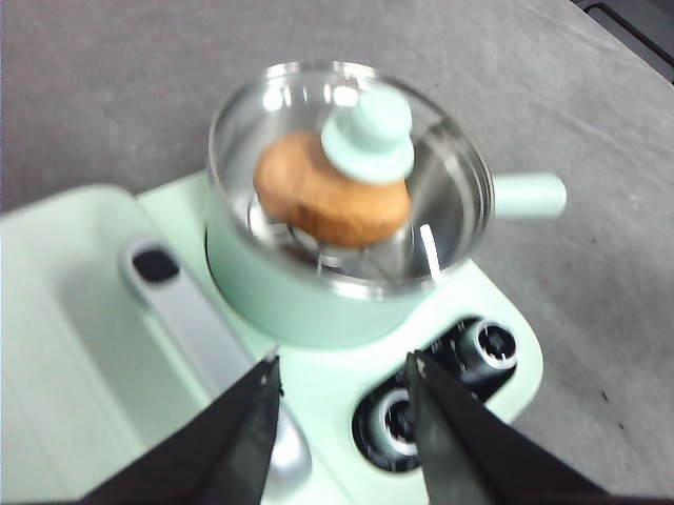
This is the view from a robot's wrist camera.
Input: Does the lid at (348, 178) need a smaller clear spot on the shelf than the mint-green knob at (365, 141) before the robot sets it down?
Output: no
Input: Which would use up more space in a suitcase: the lid at (348, 178) or the mint-green knob at (365, 141)?
Output: the lid
